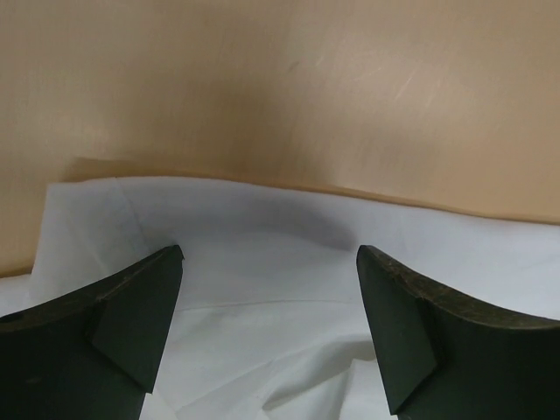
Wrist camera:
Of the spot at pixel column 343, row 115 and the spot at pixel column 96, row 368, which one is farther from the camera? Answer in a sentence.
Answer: Comparing the spot at pixel column 96, row 368 with the spot at pixel column 343, row 115, the object at greater depth is the spot at pixel column 343, row 115.
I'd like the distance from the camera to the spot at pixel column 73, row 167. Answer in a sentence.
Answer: From the lens, the spot at pixel column 73, row 167 is about 4.8 inches away.
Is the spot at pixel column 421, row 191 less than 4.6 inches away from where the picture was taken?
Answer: No.
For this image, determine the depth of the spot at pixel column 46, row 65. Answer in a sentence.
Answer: From the viewpoint of this photo, the spot at pixel column 46, row 65 is 4.2 inches away.
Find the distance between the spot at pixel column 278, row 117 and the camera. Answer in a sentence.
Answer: From the viewpoint of this photo, the spot at pixel column 278, row 117 is 5.1 inches away.
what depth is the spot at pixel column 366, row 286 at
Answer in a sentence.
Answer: The depth of the spot at pixel column 366, row 286 is 5.4 inches.
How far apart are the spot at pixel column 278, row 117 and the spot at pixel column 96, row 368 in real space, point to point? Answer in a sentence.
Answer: The real-world distance between the spot at pixel column 278, row 117 and the spot at pixel column 96, row 368 is approximately 3.8 inches.
